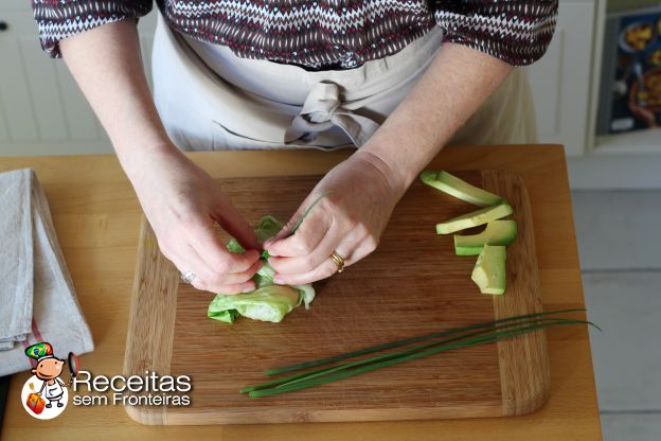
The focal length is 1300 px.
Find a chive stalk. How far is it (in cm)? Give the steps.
Location: (396, 353)
Endpoints: (240, 391), (584, 321)
Apparent size = √((584 − 240)² + (391 − 321)²) = 351 px
Real size ≈ 31.6 cm
Depth = focal length × real size / apparent size = 1300 × 31.6 / 351 = 117.0 cm
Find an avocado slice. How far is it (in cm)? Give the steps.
Location: (459, 188)
Endpoints: (421, 173), (499, 203)
Apparent size = √((499 − 421)² + (203 − 173)²) = 84 px
Real size ≈ 8.5 cm
Depth = focal length × real size / apparent size = 1300 × 8.5 / 84 = 131.5 cm
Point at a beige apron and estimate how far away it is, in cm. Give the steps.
Location: (307, 100)
Endpoints: (155, 90), (533, 112)
Apparent size = √((533 − 155)² + (112 − 90)²) = 379 px
Real size ≈ 39.6 cm
Depth = focal length × real size / apparent size = 1300 × 39.6 / 379 = 135.8 cm
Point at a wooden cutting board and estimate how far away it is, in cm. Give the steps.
Location: (347, 323)
Endpoints: (128, 342), (538, 304)
Apparent size = √((538 − 128)² + (342 − 304)²) = 412 px
Real size ≈ 38.5 cm
Depth = focal length × real size / apparent size = 1300 × 38.5 / 412 = 121.5 cm
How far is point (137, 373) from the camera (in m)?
1.195
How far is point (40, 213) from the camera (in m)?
1.312
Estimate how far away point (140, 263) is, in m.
1.274
